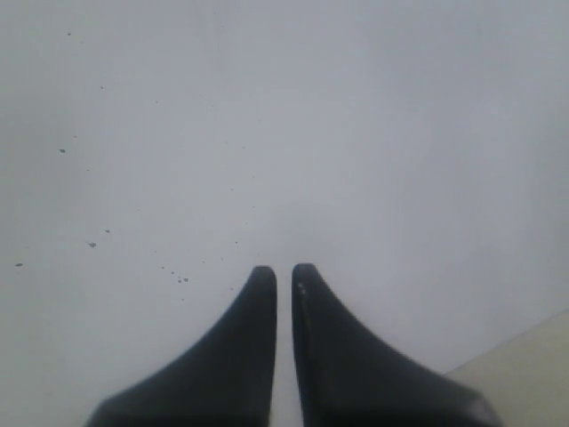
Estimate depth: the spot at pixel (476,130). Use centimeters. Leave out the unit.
68.8
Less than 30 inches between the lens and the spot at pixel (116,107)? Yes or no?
yes
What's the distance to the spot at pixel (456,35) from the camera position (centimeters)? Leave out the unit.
65.8
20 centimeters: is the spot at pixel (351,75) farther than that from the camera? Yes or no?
yes
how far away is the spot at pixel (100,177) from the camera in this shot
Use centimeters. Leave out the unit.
53.5
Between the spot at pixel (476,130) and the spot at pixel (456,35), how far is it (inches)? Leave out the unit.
5.8
